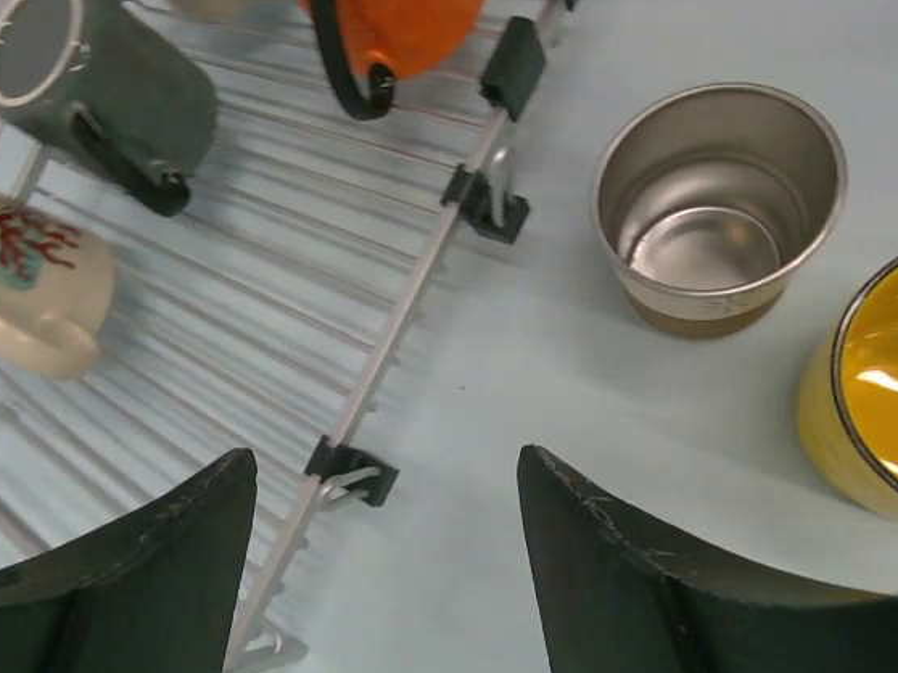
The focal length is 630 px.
- TCP lateral offset to the yellow cup near x=863, y=385: 189 millimeters right
- the dish rack near x=277, y=305 offset from the gripper tips along pointing direction: 196 millimeters
- TCP to the yellow cup near x=863, y=385 along tool axis: 76 millimeters
- the steel cup near x=713, y=222 left/right of gripper: Right
